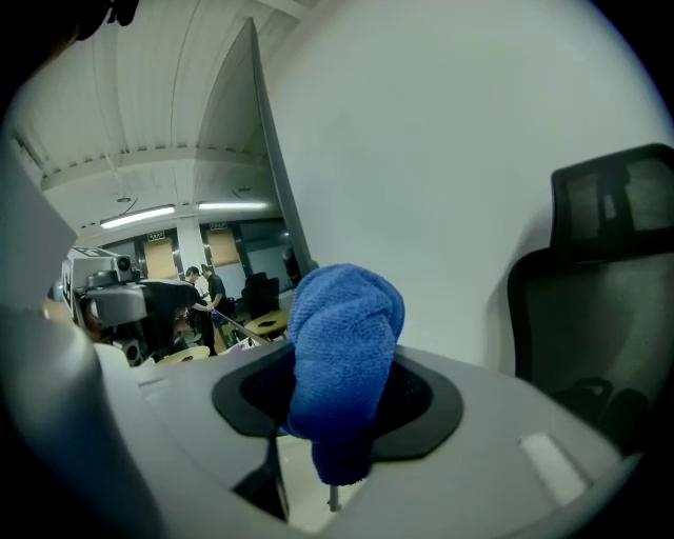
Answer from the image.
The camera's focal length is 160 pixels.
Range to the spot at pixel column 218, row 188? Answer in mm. That's 2292 mm.
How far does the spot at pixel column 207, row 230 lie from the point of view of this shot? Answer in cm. 264.1 cm, roughly.
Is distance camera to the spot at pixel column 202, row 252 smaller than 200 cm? No
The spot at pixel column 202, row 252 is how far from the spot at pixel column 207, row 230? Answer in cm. Roughly 45.8 cm.
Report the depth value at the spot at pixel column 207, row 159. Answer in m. It's roughly 1.398 m from the lens.
